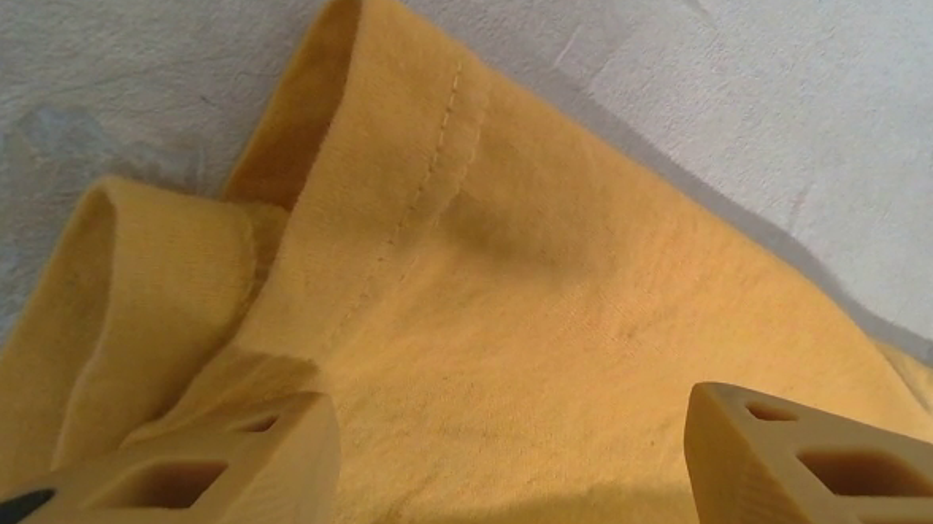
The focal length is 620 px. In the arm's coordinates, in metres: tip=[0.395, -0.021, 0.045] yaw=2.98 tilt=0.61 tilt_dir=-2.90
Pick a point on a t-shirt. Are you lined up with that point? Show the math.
T-shirt: at (524, 272)
Where the gripper would land if lowered straight down: (453, 365)
Gap right in the picture ≈ 0.011 m
Gap up in the picture ≈ 0.016 m
Picture right, in the arm's axes = (cos(yaw), sin(yaw)) = (cos(2.98), sin(2.98)) = (-0.987, 0.161)
Picture up, in the arm's axes = (-sin(yaw), cos(yaw)) = (-0.161, -0.987)
Move = gap right × picture right + gap up × picture up = 0.011 × (-0.987, 0.161) + 0.016 × (-0.161, -0.987) = (-0.013, -0.014) m
Target = tip + move = (0.395, -0.021) + (-0.013, -0.014) = (0.382, -0.035) m
Length of the move = √((-0.013)² + (-0.014)²) = 0.019 m
Lined up (within 0.02 m)? 0.019 < 0.02, so yes
